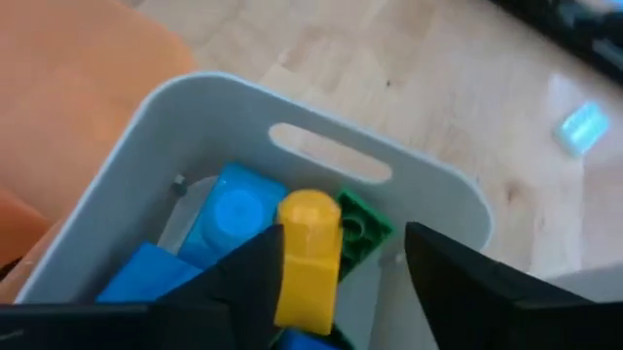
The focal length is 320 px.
the yellow brick at (311, 255) in-plane gripper correction ... left 1.1 centimetres, down 1.6 centimetres
forward end effector travel left to the yellow brick at (311, 255) ... 1.1 centimetres
lateral correction for the green brick at (357, 230) ... right
forward distance from the fingertips along the gripper's pointing direction to the green brick at (357, 230) ... 3.3 centimetres
